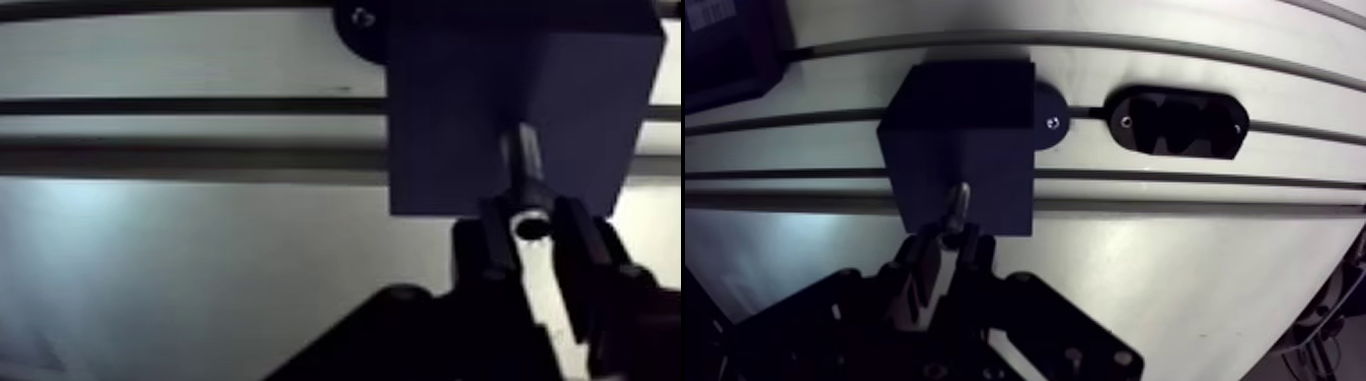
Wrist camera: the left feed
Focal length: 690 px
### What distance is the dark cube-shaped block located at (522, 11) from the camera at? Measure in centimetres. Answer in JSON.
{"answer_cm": 17.1}

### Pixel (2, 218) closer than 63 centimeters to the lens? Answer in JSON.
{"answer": true}

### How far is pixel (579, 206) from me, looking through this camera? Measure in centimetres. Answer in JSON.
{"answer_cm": 16.3}

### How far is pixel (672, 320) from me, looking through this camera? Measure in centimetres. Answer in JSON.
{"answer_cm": 10.7}

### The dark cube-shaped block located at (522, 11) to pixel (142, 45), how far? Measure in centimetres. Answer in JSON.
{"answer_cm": 16.1}

